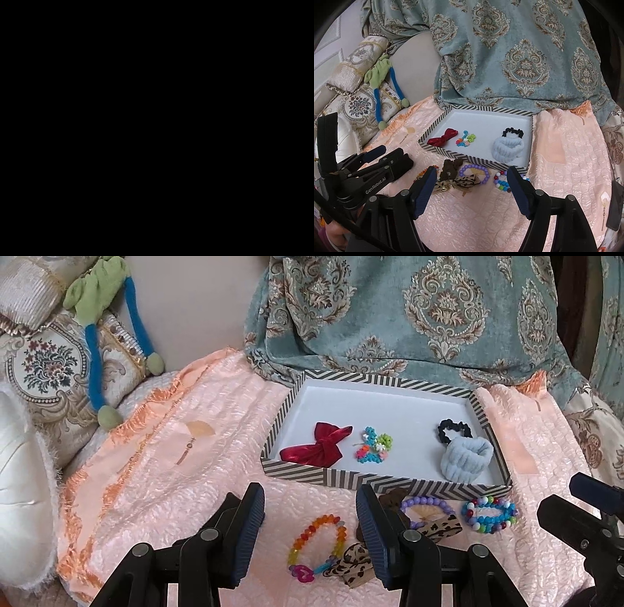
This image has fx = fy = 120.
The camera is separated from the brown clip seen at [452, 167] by 0.265 m.
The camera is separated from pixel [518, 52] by 0.382 m.
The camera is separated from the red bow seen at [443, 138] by 0.365 m.
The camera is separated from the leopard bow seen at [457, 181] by 0.246 m.
